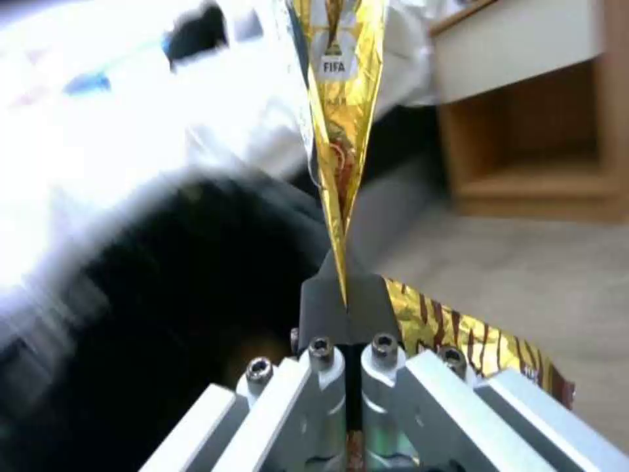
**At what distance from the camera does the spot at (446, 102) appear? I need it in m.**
0.929

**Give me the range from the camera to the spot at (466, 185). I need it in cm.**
99.9

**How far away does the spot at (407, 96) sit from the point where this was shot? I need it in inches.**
35.7

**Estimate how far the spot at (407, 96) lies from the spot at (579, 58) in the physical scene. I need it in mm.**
378

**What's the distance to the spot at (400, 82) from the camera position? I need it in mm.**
871

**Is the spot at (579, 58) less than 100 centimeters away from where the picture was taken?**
yes

